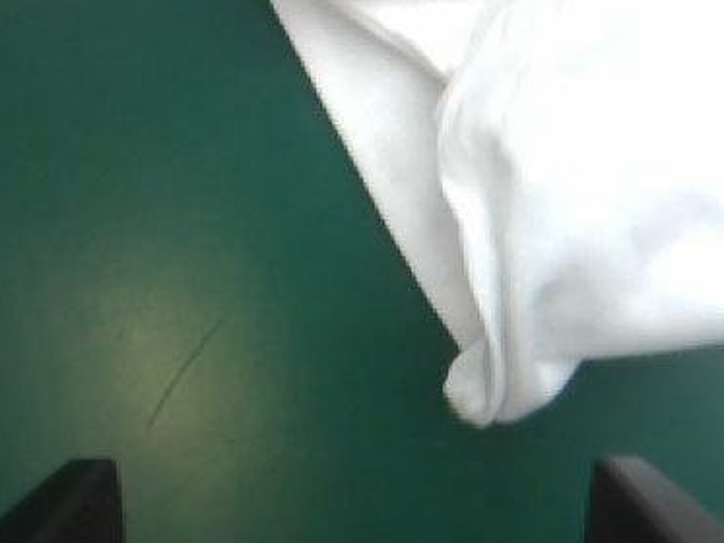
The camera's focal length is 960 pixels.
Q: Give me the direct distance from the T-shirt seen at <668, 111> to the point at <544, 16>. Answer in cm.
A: About 3.1cm apart.
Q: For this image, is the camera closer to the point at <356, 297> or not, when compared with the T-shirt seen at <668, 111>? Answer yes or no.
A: no
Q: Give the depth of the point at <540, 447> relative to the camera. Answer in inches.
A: It's about 8.6in away.
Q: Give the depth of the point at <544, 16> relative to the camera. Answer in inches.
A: Depth: 7.3in.
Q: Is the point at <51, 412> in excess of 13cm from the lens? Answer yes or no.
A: yes
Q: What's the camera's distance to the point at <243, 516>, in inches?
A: That's 9.1in.
